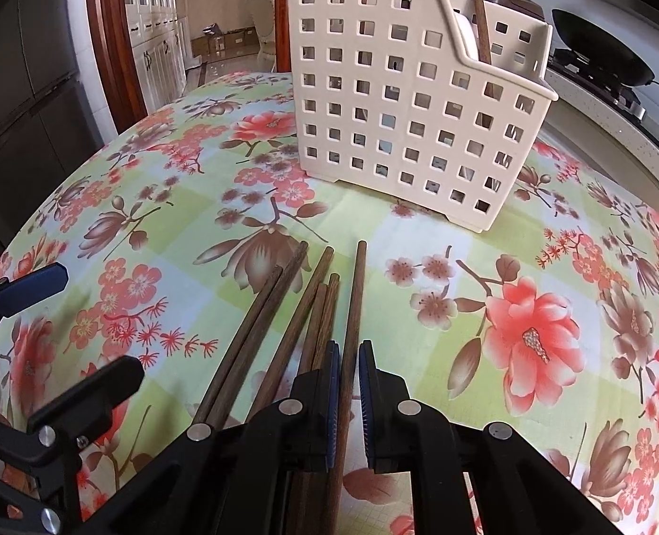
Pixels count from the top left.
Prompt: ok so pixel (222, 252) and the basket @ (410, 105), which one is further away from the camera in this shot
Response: pixel (222, 252)

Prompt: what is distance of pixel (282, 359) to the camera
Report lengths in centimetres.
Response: 12.8

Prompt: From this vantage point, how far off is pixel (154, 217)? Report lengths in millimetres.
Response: 192

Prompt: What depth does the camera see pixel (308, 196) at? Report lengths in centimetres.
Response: 19.9

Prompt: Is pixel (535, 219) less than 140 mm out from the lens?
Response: no

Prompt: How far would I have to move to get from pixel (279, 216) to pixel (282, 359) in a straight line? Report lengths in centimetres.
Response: 9.6

